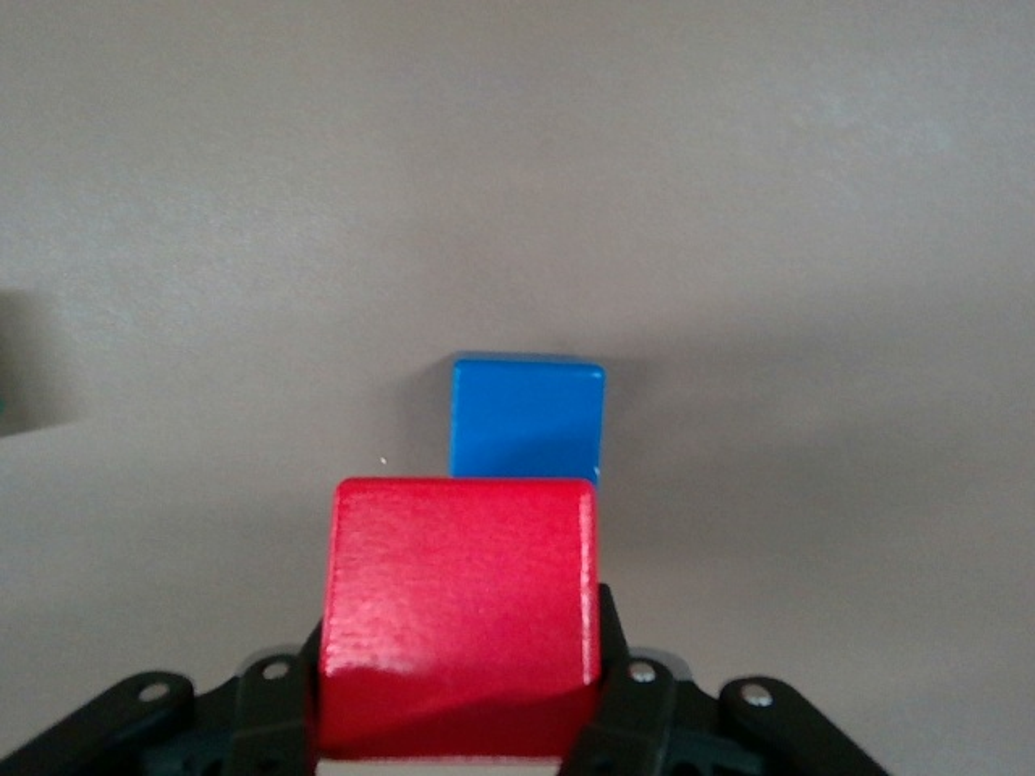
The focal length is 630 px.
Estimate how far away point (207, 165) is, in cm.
23.0
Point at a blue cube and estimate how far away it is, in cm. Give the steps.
Pixel: (529, 421)
Opposite edges: (450, 414), (604, 421)
Size in the image = sqrt((604 - 450)^2 + (421 - 414)^2) = 154 px
Real size: about 5.1 cm
Distance = focal length * real size / size in the image = 630 * 5.1 / 154 = 20.9 cm
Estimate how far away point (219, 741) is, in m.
0.104
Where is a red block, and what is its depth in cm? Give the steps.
Pixel: (456, 607)
Opposite edges: (322, 619), (597, 619)
Size in the image = 597 - 322 = 275 px
Real size: about 5.2 cm
Distance = focal length * real size / size in the image = 630 * 5.2 / 275 = 11.9 cm
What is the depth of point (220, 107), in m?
0.227
